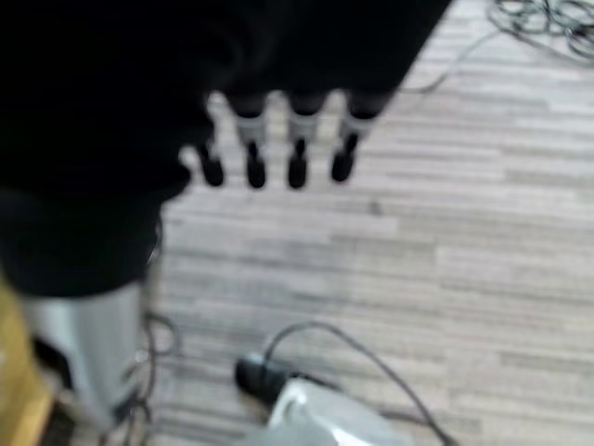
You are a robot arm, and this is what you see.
Q: Can you tell how far the spot at (578, 400) is from the camera? No need to be exact. Reply in plain English.
A: As far as I can tell, the spot at (578, 400) is 477mm from the camera.
Q: So how far away from us is the spot at (567, 226) in this picture? No need to be exact. Reply in plain English.
A: The z-distance from the camera to the spot at (567, 226) is 598mm.
Q: Does the spot at (71, 335) fall at a range of less than 400mm from the camera?
A: yep
Q: In this picture, how far from the camera is the spot at (188, 314)? No need to be exact. Reply in plain English.
A: Relative to the camera, the spot at (188, 314) sits at a depth of 585mm.
Q: The spot at (395, 41) is how far from the camera? No need to be exact. Reply in plain English.
A: Looking through the camera, the spot at (395, 41) is about 122mm away.
Q: Measure the straight-line distance from the spot at (524, 303) to the spot at (188, 314). No need to be exact. Reply in plain English.
A: Between the spot at (524, 303) and the spot at (188, 314), the distance is 639mm.
Q: How far back from the lens is the spot at (480, 245)? No need to be exact. Reply in plain English.
A: From where the picture was taken, the spot at (480, 245) is about 595mm away.
